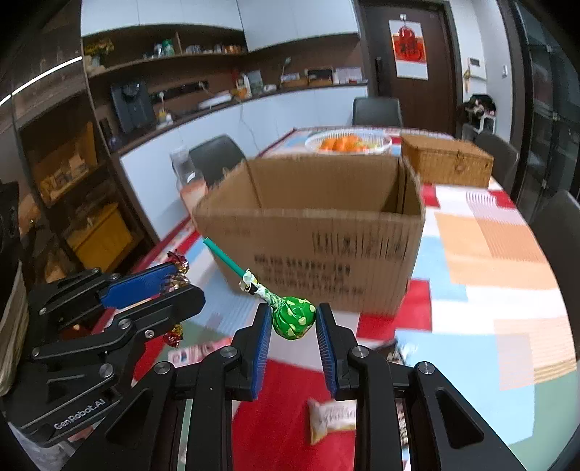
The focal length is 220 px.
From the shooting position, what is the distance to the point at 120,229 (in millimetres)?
896

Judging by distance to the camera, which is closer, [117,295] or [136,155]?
[117,295]

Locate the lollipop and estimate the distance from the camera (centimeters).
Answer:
[293,317], 11.4 centimeters

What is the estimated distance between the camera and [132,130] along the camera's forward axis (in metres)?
0.96

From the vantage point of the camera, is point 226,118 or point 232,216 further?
point 226,118

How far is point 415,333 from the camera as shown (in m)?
0.23

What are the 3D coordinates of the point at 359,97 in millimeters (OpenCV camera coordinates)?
(515, -1179, 1384)

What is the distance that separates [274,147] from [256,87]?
164.0cm

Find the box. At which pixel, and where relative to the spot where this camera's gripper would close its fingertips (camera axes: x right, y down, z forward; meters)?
(319,254), offset (0.023, -0.033, 0.074)

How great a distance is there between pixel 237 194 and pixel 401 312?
27.4 cm

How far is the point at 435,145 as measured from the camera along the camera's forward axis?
0.44 meters

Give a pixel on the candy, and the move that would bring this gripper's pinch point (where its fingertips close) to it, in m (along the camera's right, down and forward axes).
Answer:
[181,267], offset (-0.072, -0.025, 0.001)

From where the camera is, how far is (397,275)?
192 millimetres

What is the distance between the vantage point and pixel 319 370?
219 millimetres

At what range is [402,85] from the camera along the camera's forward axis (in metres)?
1.59

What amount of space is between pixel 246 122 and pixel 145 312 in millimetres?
1734

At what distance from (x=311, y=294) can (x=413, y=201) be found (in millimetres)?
152

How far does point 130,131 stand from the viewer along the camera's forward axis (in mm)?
947

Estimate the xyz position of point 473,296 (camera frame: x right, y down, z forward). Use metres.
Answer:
(0.254, 0.066, 0.234)

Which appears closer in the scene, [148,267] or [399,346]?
[399,346]

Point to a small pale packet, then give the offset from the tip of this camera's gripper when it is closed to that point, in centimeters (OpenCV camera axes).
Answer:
[332,417], offset (3.4, 11.3, 2.8)
